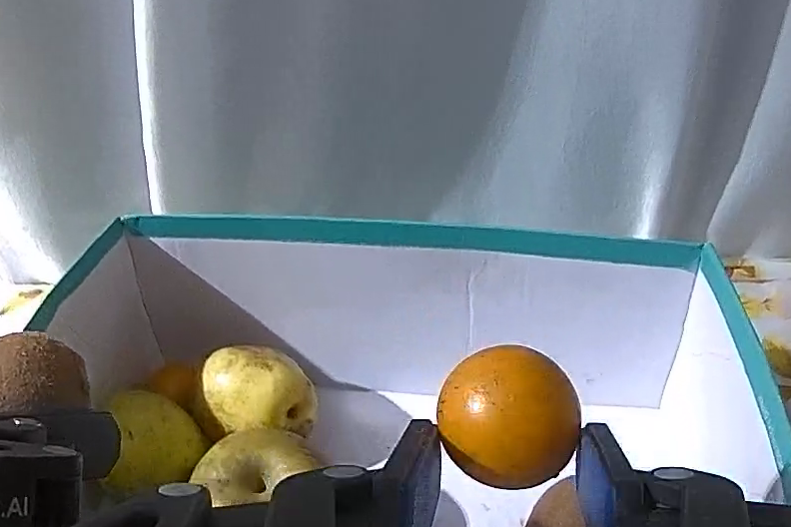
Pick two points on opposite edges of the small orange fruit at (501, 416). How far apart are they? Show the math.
Real span ≈ 2.6 cm
Endpoints: (436, 416), (580, 416)
Span in pixels = 580 − 436 = 144 px
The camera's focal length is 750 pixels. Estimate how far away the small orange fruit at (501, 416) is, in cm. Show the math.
Distance from the camera = focal length × real span ÷ span in pixels = 750 × 2.6 ÷ 144 = 13.5 cm
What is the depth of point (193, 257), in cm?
34.4
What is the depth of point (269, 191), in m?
0.42
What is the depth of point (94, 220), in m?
0.42
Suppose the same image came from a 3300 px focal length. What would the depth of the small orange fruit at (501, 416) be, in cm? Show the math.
Distance from the camera = focal length × real span ÷ span in pixels = 3300 × 2.6 ÷ 144 = 59.6 cm
